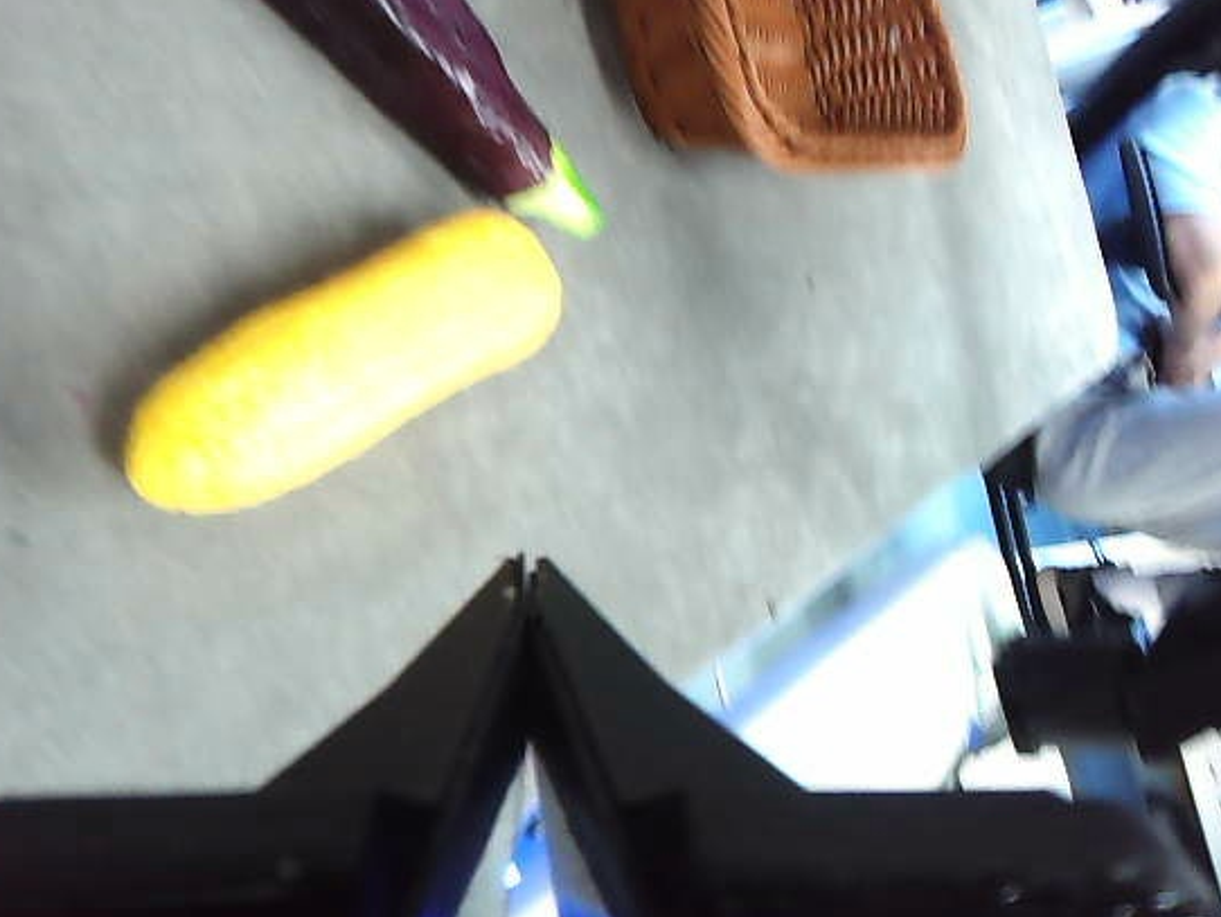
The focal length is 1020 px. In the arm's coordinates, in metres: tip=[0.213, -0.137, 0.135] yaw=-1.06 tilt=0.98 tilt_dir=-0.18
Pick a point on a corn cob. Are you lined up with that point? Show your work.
Corn cob: pixel (341, 363)
Spot straight below the gripper: (117, 656)
Offset right in the picture ≈ 0.030 m
Offset up in the picture ≈ 0.067 m
Picture right, in the arm's axes = (cos(yaw), sin(yaw)) = (cos(-1.06), sin(-1.06)) = (0.489, -0.872)
Picture up, in the arm's axes = (-sin(yaw), cos(yaw)) = (0.872, 0.489)
Move = offset right × picture right + offset up × picture up = 0.030 × (0.489, -0.872) + 0.067 × (0.872, 0.489) = (0.073, 0.007) m
Goal = tip + move = (0.213, -0.137) + (0.073, 0.007) = (0.286, -0.130) m
Length of the move = √(0.073² + 0.007²) = 0.073 m
Lined up (within 0.02 m)? 0.073 ≥ 0.02, so no
